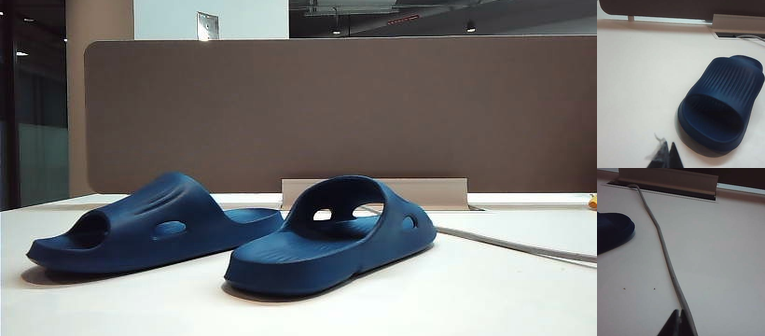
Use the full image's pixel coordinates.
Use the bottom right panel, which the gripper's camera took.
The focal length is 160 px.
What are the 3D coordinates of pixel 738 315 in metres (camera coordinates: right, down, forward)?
(0.076, 0.084, 0.206)

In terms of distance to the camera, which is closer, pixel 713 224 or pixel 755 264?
pixel 755 264

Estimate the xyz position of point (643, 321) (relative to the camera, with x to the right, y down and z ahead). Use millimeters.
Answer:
(-45, 85, 199)

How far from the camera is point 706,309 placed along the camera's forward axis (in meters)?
0.214

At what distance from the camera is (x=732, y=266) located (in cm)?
28.1

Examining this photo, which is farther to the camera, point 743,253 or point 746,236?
point 746,236

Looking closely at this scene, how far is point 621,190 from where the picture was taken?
52.6 centimetres

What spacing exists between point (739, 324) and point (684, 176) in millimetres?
530

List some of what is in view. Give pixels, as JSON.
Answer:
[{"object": "grey cable", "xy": [666, 255]}]

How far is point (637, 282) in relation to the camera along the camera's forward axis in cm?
24.7

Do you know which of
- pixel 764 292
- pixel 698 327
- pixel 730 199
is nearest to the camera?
pixel 698 327

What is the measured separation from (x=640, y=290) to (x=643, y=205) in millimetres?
288

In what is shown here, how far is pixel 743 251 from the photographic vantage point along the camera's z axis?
1.041ft

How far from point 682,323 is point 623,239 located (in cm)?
26.0

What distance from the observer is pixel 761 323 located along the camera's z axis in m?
0.199

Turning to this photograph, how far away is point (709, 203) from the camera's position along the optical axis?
508 mm

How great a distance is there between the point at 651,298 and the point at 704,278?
0.286 feet

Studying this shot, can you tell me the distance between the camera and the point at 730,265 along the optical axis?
28.4cm
